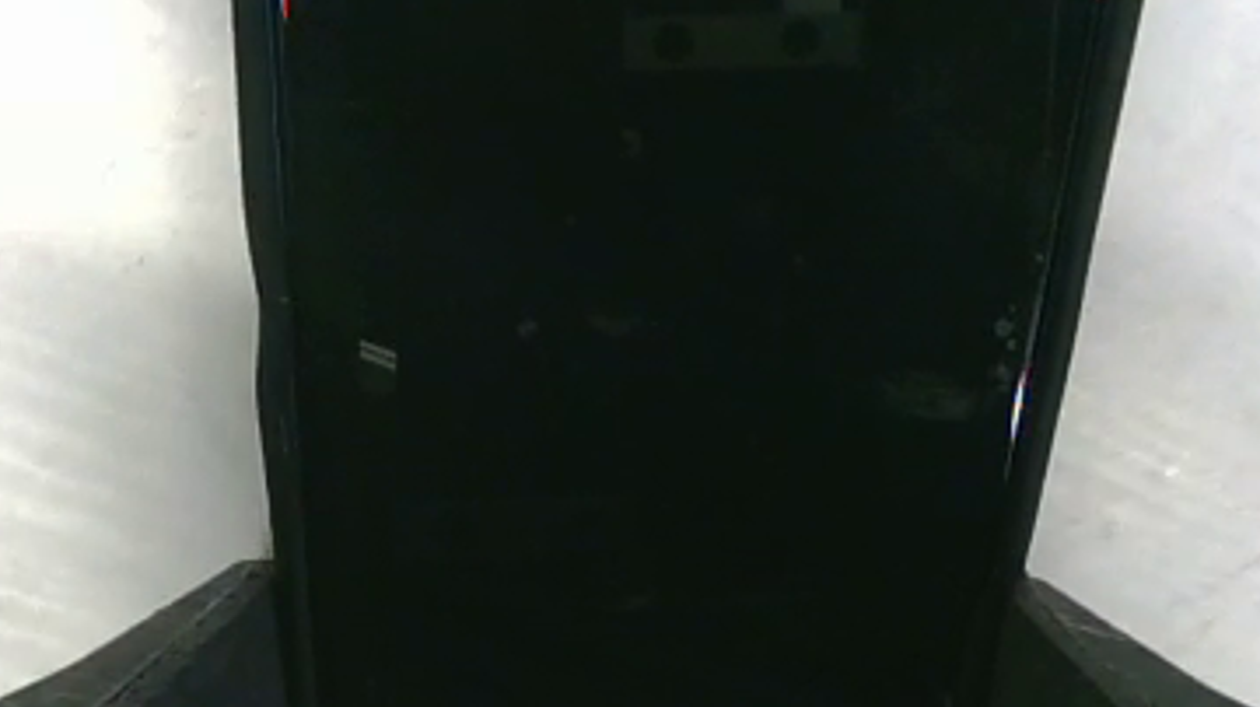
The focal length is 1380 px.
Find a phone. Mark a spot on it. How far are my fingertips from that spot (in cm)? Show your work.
Where the fingertips would meet: at (640, 606), depth ≈ 14.9 cm
Phone: at (642, 299), depth ≈ 12.4 cm
Ahead = object depth − fingertip depth = 12.4 − 14.9 = -2.5 cm
Right of the fingertips ≈ 0.1 cm
Down from the fingertips ≈ -3.1 cm
Distance = √(ahead² + right² + down²) = √((-2.5)² + 0.1² + (-3.1)²) = 4.0 cm
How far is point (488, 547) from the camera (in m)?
0.134
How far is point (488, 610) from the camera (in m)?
0.137
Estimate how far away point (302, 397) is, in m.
0.126
